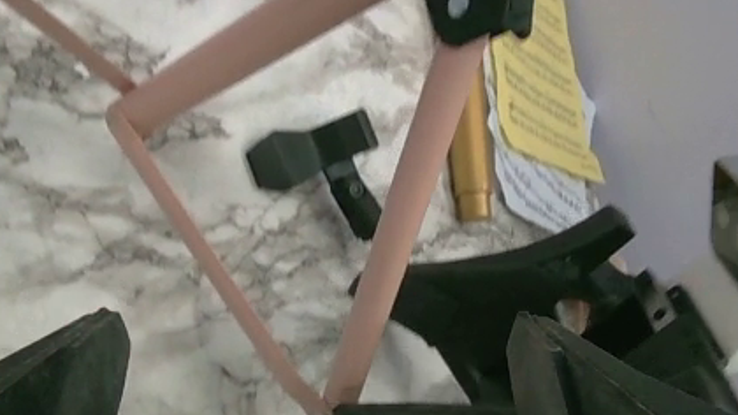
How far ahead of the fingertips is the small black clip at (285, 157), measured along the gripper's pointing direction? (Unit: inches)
That'd be 8.6 in.

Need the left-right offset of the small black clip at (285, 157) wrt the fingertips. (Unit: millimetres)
30 mm left or so.

